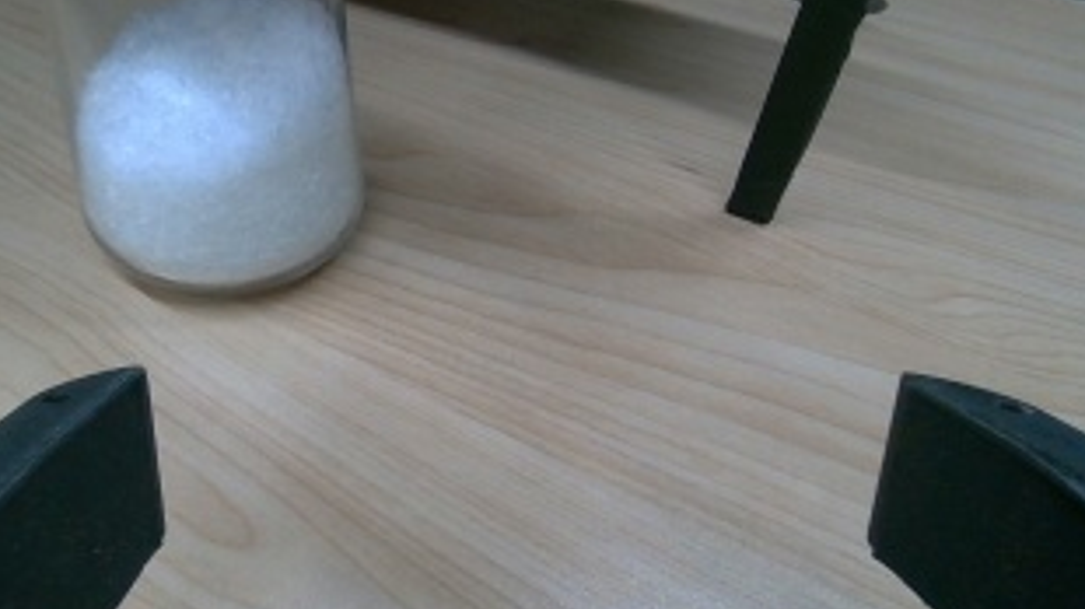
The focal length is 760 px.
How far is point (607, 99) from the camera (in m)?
0.224
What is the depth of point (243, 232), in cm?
13.5
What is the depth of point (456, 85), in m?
0.223
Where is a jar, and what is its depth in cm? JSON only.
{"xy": [197, 5], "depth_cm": 12.0}
